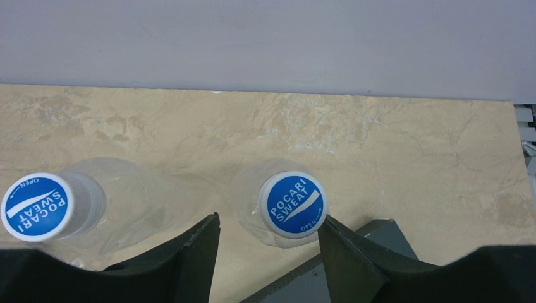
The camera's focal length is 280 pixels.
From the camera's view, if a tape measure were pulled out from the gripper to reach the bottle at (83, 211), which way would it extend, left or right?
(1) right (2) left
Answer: 2
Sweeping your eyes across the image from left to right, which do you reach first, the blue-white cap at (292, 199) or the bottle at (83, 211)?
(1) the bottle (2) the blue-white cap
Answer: 1
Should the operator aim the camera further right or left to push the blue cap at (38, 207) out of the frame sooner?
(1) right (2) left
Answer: 1
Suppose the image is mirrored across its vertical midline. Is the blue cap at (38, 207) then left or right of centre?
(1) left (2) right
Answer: 2
